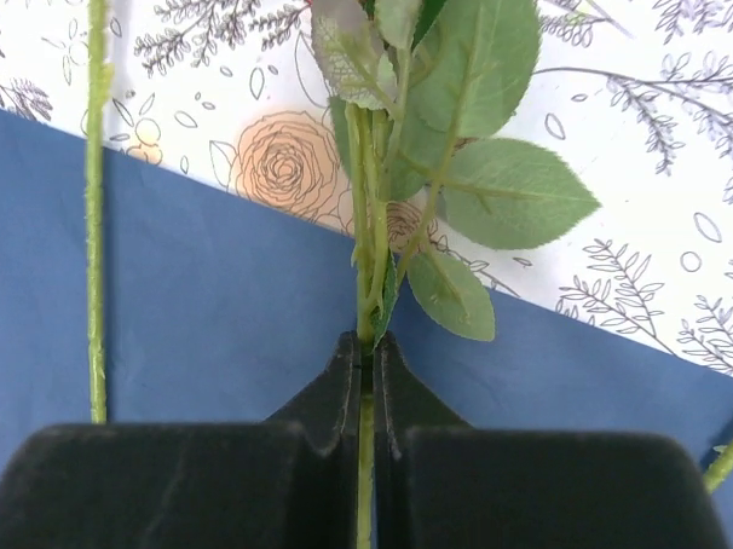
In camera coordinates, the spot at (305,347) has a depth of 16.1 cm.
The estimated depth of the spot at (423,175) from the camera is 14.0 cm.
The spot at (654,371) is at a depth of 14.7 cm.
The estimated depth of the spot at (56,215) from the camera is 17.0 cm.
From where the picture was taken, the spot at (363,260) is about 13.1 cm away.
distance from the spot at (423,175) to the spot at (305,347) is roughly 6.9 cm
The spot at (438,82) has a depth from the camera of 12.6 cm.
